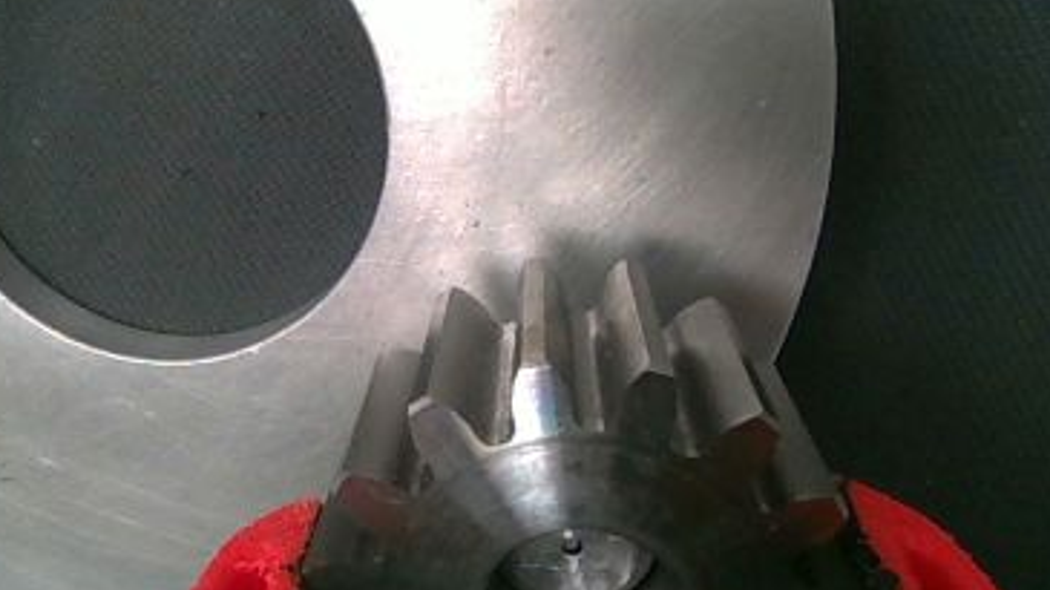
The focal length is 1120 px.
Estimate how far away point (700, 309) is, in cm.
9.6
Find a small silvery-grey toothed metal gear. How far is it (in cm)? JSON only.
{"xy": [576, 551], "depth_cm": 8.5}
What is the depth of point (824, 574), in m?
0.081
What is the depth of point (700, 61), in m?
0.105
